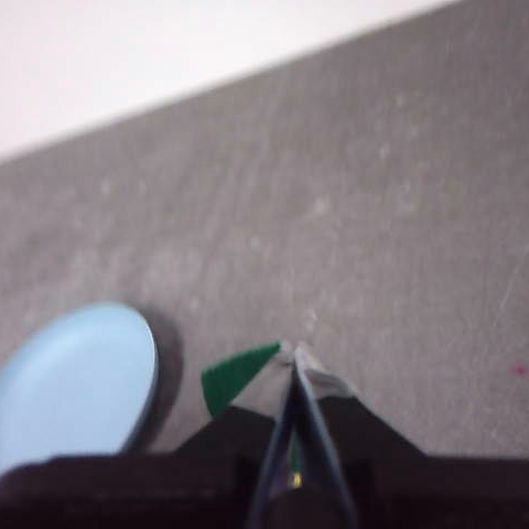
Input: Move the jaws to point at the plate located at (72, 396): how far each way? Roughly is fine.
Output: 21cm to the left and 21cm down
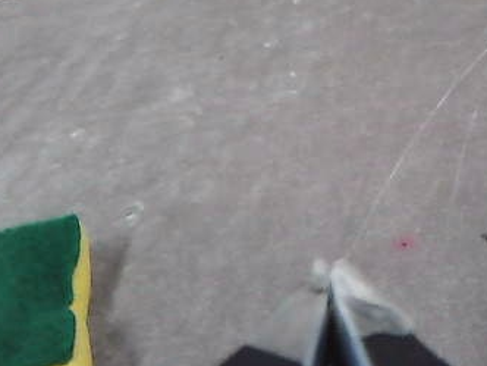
Input: Move the jaws to point at the sponge: how far each way? Roughly is fine.
Output: 14cm to the left and 8cm down
